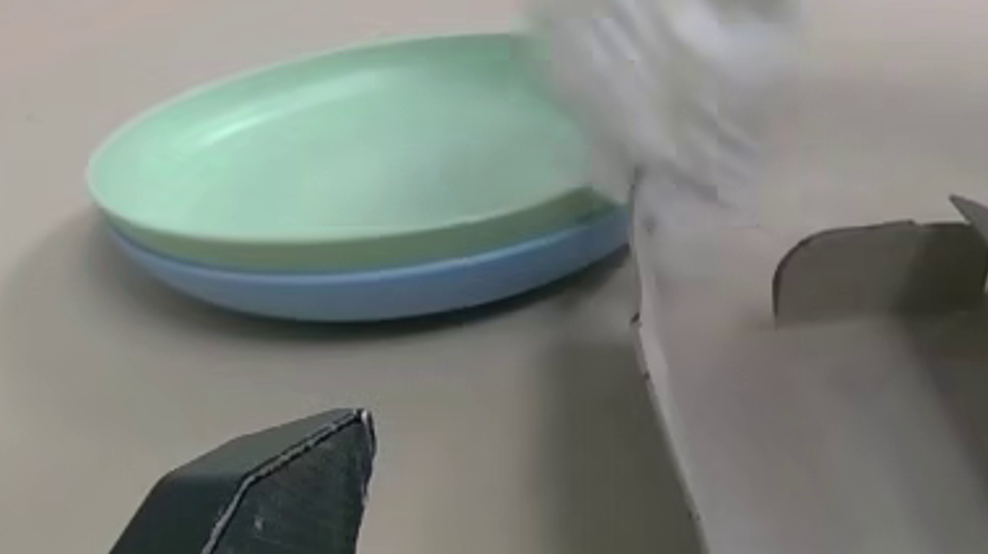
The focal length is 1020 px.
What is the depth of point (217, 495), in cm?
7.4
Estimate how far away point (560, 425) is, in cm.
23.9
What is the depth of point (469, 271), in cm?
25.9
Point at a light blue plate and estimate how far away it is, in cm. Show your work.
Location: (435, 287)
Opposite edges: (162, 280), (595, 260)
Apparent span = √((595 − 162)² + (280 − 260)²) = 433 px
Actual span ≈ 11.5 cm
Distance = focal length × actual span ÷ apparent span = 1020 × 11.5 ÷ 433 = 27.1 cm
